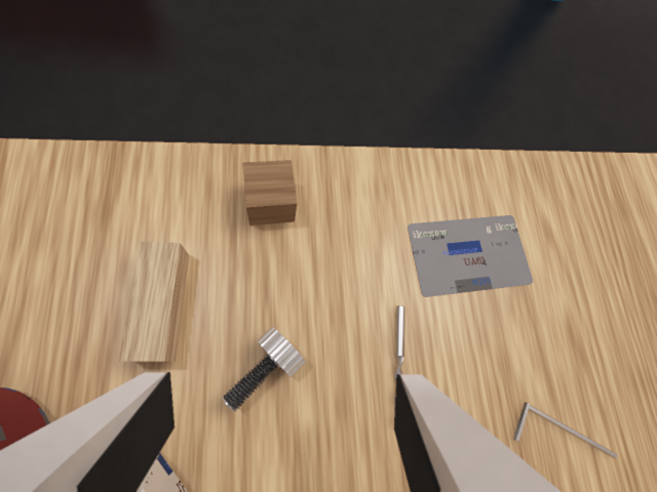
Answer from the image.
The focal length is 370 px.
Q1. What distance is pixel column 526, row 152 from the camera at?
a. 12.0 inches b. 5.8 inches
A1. a. 12.0 inches

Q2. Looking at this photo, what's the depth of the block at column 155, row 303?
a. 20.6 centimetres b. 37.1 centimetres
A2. a. 20.6 centimetres

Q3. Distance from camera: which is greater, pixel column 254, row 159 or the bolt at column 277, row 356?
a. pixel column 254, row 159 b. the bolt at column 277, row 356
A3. a. pixel column 254, row 159

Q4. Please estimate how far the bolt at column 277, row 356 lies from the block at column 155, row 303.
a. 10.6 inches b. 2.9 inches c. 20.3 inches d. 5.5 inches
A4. b. 2.9 inches

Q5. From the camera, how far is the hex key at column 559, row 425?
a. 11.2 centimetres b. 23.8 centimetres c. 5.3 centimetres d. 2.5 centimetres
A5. b. 23.8 centimetres

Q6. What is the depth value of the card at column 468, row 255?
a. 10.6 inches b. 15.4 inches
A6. a. 10.6 inches

